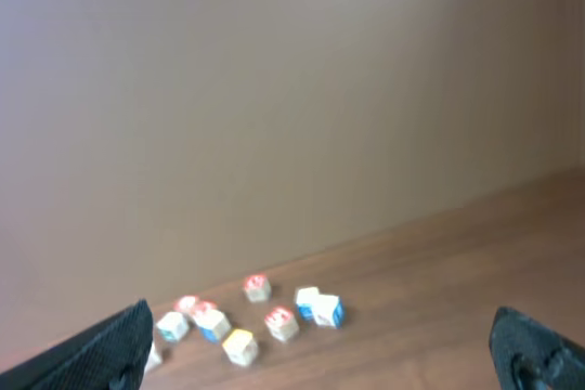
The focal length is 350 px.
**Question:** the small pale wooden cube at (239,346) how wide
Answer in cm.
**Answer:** 4.6 cm

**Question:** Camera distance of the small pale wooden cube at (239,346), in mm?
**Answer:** 460 mm

